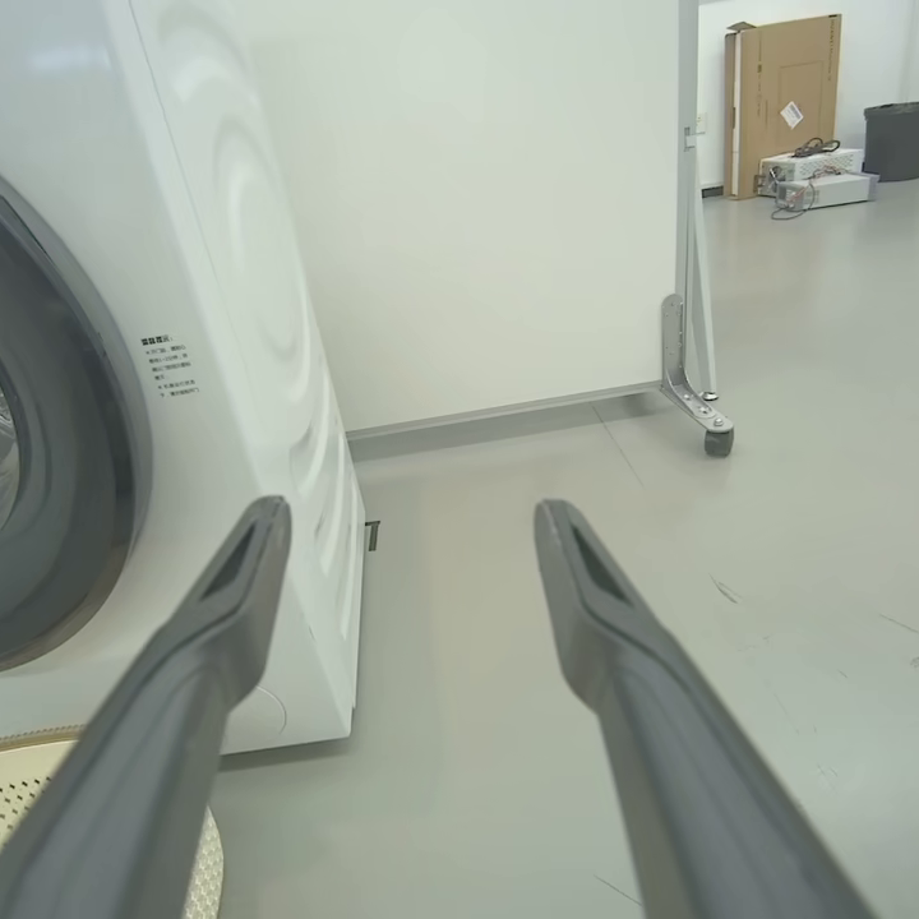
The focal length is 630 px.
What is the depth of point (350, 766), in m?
0.612
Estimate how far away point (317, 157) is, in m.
0.883
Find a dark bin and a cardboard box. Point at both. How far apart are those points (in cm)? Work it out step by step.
Dark bin: at (895, 123), depth ≈ 229.2 cm
Cardboard box: at (781, 59), depth ≈ 240.7 cm
Offset across the image ≈ 47.7 cm
Depth offset = 240.7 - 229.2 = 11.5 cm
Distance = √(offset across the image² + depth offset²) = √(47.7² + 11.5²) = 49.1 cm
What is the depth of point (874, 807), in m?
0.489
